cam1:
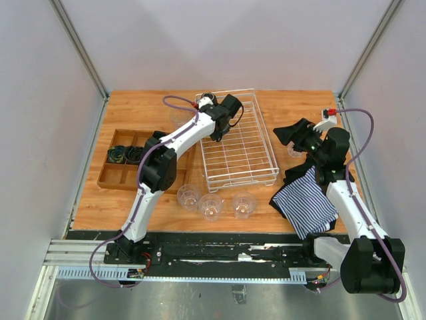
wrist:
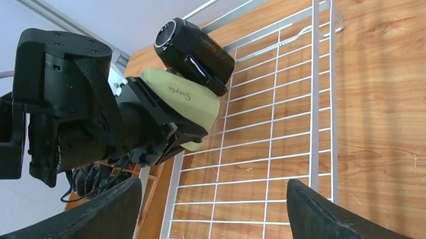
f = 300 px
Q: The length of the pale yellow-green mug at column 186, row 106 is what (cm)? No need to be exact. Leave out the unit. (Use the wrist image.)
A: 12
